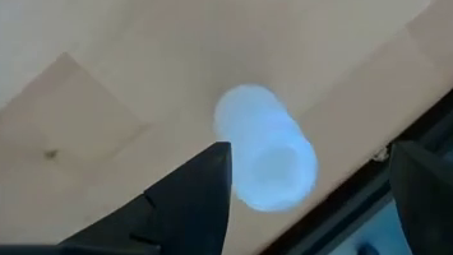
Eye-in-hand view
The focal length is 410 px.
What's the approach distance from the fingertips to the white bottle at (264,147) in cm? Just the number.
3.3
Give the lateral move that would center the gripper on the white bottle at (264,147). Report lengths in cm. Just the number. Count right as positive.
-1.2
